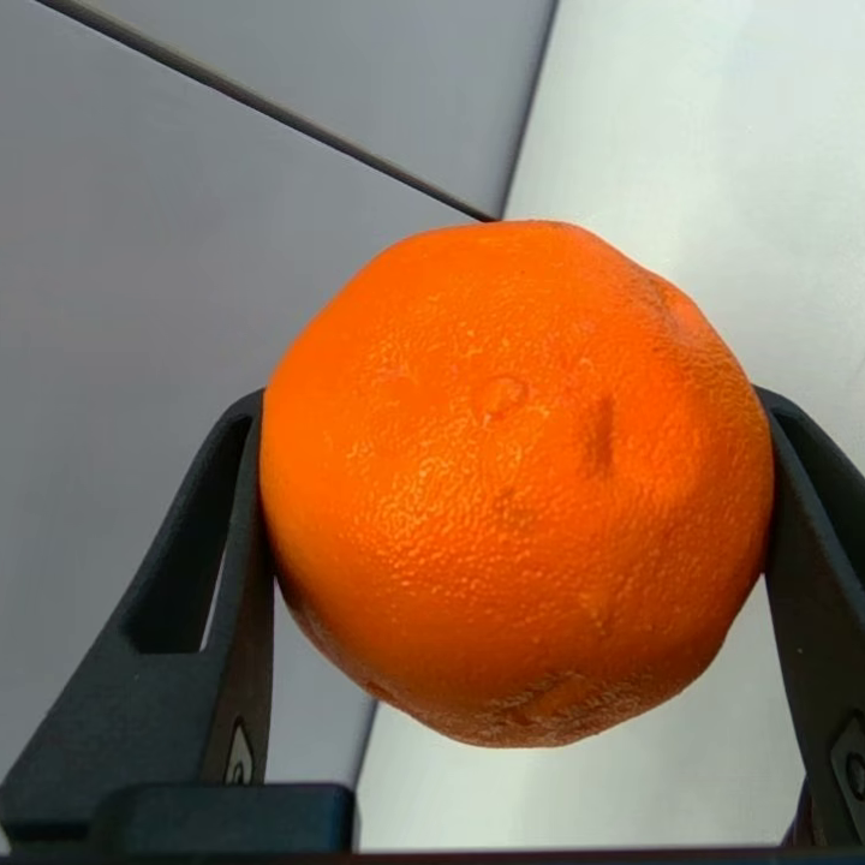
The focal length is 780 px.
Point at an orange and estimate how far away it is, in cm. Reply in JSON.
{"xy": [520, 458], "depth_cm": 7.8}
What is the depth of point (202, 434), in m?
0.205
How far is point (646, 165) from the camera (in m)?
0.250
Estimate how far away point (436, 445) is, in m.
0.080
